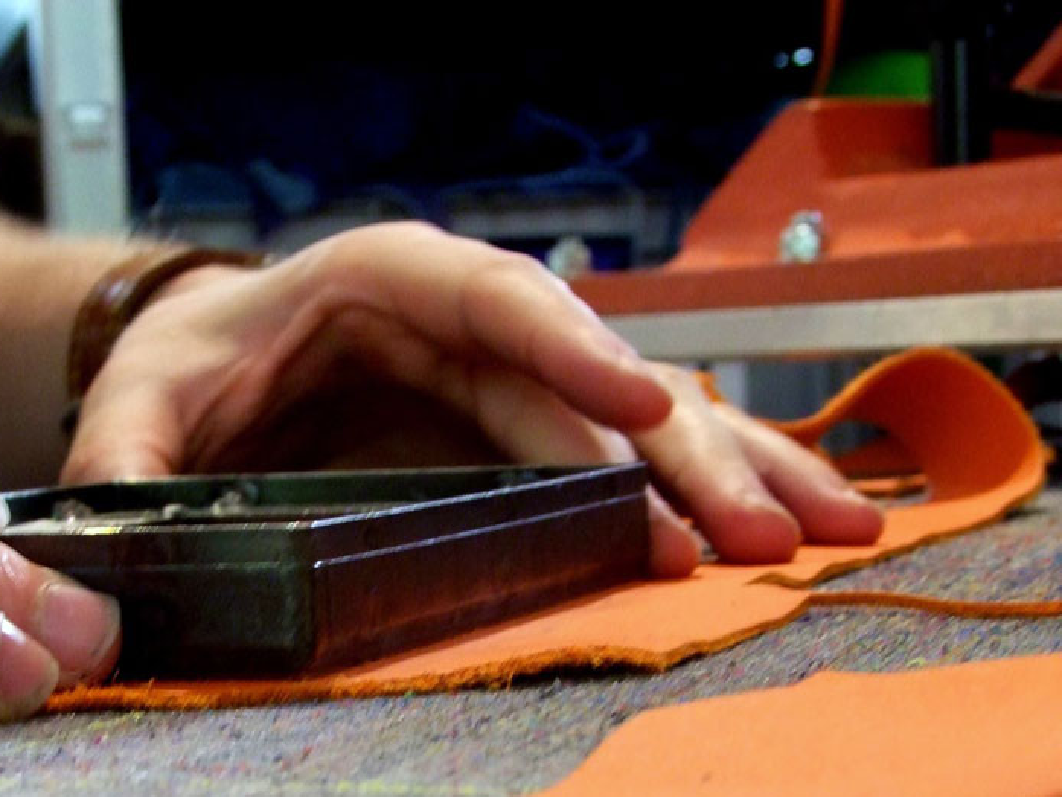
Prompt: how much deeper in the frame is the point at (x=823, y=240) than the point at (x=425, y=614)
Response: 0.341 m.

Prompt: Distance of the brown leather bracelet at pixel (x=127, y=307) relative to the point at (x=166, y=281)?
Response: Roughly 0.013 m in a straight line.

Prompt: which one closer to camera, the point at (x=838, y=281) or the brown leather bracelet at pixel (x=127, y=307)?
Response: The brown leather bracelet at pixel (x=127, y=307) is the nearer one.

